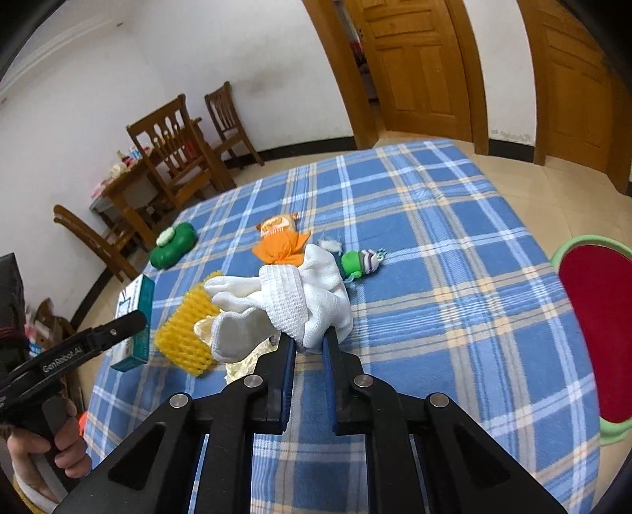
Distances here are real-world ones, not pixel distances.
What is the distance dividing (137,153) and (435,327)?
1.704m

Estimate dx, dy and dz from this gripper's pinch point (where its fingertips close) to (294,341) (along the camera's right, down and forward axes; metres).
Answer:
(-0.008, -0.005, -0.021)

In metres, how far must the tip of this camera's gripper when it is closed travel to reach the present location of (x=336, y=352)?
0.037

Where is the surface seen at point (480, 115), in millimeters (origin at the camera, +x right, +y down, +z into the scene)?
(1039, -952, 991)

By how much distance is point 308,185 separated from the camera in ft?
1.127

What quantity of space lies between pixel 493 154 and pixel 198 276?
1742 mm

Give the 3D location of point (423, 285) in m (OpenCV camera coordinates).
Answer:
(0.087, 0.011, 0.174)

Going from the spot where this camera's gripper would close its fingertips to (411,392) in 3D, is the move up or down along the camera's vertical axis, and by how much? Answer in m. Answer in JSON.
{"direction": "down", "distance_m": 0.038}

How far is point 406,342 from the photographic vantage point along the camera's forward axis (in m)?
0.150

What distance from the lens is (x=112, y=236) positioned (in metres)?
1.502

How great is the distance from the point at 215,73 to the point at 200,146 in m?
1.047

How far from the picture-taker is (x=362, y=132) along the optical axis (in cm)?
156.0

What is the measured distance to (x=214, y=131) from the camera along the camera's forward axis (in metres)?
2.077

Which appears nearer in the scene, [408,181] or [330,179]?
[408,181]

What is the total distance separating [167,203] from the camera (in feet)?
4.071

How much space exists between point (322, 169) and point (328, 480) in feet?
1.284

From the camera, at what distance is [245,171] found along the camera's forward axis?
220.4 cm

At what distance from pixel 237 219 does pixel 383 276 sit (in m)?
0.245

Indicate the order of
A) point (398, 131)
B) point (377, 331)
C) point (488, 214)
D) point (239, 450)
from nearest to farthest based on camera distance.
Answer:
point (239, 450)
point (377, 331)
point (488, 214)
point (398, 131)

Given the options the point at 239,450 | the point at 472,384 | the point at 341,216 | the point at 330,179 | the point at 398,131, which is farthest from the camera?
the point at 398,131

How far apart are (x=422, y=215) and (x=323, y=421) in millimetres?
203

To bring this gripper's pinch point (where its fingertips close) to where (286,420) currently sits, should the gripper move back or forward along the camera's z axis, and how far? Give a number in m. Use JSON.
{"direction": "back", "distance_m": 0.061}

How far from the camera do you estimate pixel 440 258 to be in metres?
0.183

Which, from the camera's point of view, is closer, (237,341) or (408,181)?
(237,341)

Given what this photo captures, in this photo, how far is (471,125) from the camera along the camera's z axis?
119.2cm

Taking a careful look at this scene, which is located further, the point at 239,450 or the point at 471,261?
the point at 471,261

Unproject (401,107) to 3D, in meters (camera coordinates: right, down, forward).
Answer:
(0.716, -1.285, 1.516)
